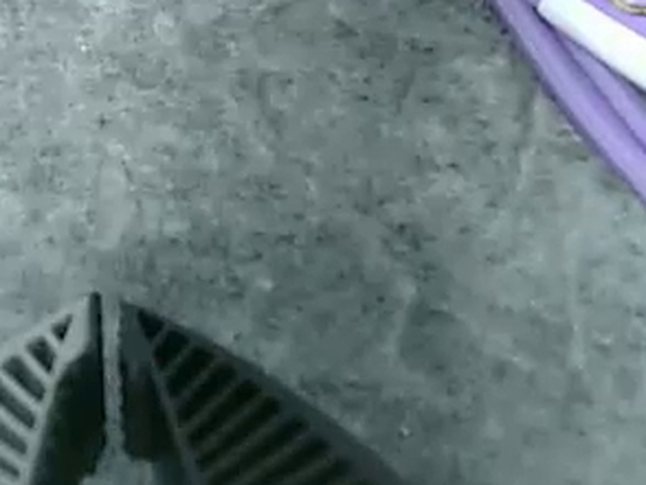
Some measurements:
**Question:** Find the difference in distance from the camera, the point at column 477, row 325 versus the point at column 91, row 468. Answer in centimeters. Number only.
**Answer:** 3.6

